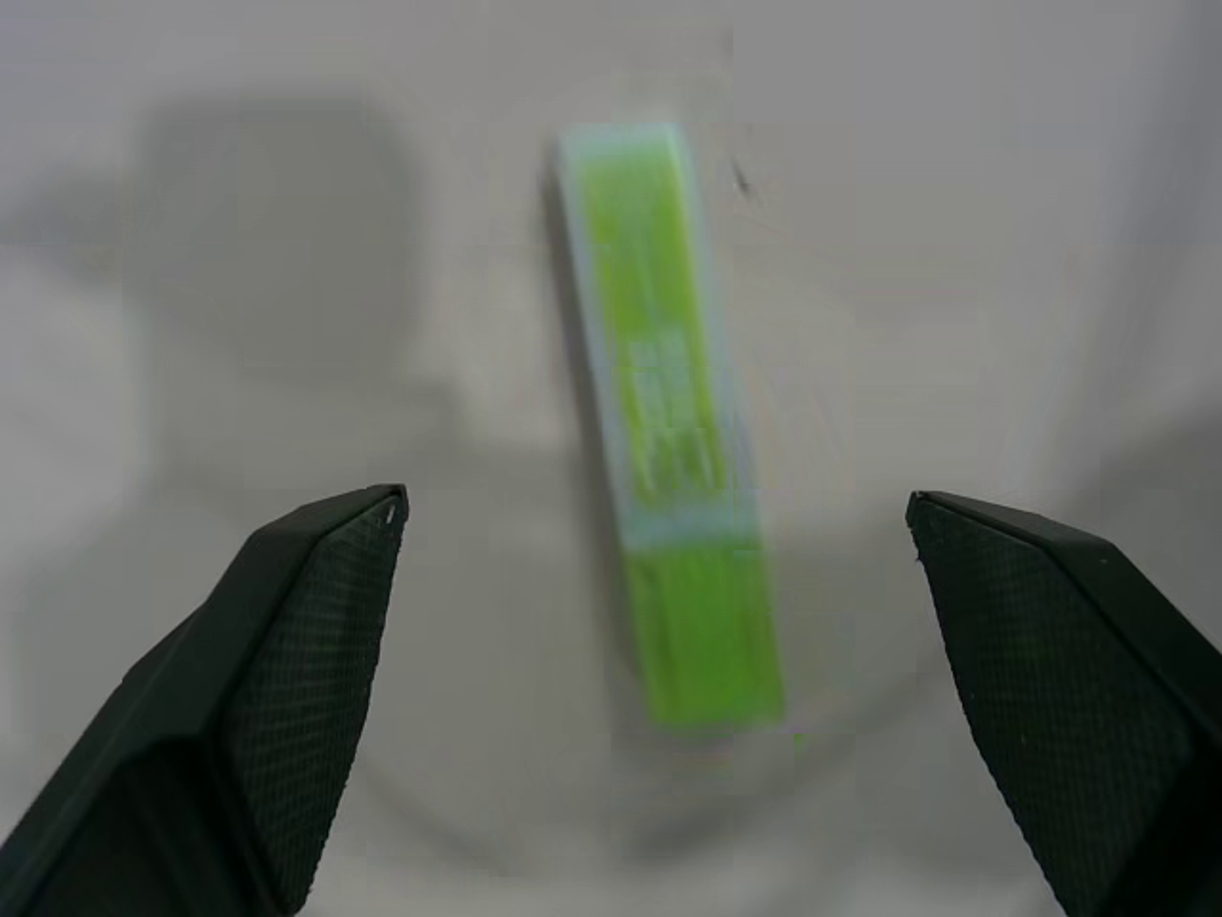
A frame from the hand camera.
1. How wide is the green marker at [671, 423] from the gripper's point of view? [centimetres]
2.7 cm
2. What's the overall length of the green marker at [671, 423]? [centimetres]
12.0 cm
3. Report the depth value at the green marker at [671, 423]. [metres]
0.147 m
